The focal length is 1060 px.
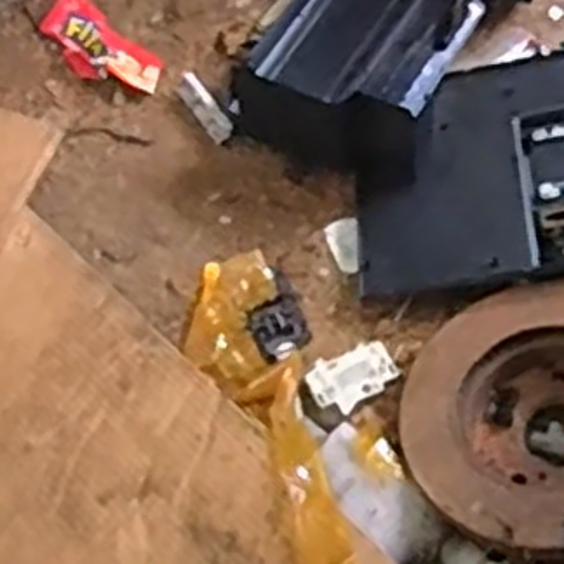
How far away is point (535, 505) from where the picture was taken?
0.842 m

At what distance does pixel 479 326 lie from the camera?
95.9 centimetres

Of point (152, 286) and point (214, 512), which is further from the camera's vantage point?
point (152, 286)

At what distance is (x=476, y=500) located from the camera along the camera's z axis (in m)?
0.860

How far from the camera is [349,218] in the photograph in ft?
3.485

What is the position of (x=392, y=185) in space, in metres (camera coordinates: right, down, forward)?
(0.108, -0.095, 1.045)

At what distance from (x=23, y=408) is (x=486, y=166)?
1.620 feet

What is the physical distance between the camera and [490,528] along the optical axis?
33.46 inches

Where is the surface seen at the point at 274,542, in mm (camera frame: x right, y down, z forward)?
(-7, 209, 869)

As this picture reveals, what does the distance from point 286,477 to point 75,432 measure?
7.56 inches

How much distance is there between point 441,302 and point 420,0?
0.370 metres

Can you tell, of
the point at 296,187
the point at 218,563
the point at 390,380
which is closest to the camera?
the point at 218,563

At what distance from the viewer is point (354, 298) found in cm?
102.3

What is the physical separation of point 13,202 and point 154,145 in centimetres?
16.1

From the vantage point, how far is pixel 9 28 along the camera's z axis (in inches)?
45.12

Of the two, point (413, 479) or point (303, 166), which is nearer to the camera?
point (413, 479)

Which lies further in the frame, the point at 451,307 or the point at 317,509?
the point at 451,307

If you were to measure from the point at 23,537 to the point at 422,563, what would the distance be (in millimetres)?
330

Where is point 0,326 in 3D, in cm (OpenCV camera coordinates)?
(-25.9, 4.1, 96.5)

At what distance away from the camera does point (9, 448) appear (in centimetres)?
92.0

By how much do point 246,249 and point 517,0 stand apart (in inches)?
16.43

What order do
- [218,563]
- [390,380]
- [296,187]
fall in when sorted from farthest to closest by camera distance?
[296,187] > [390,380] > [218,563]

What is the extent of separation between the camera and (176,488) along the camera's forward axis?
0.906 metres
